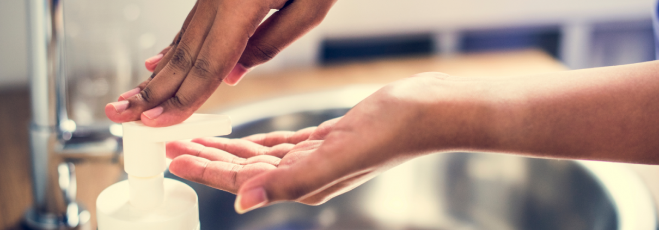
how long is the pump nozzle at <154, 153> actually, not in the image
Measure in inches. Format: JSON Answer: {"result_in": 2.4}
